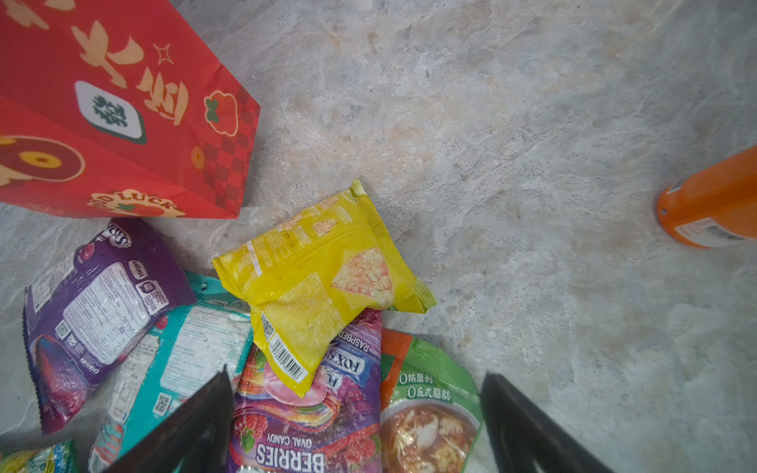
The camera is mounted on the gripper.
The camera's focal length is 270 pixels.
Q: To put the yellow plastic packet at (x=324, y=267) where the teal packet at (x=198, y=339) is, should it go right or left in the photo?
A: Left
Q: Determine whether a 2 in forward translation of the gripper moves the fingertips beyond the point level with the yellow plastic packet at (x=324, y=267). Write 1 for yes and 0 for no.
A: 0
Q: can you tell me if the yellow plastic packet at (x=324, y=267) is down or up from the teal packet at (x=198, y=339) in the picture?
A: Up
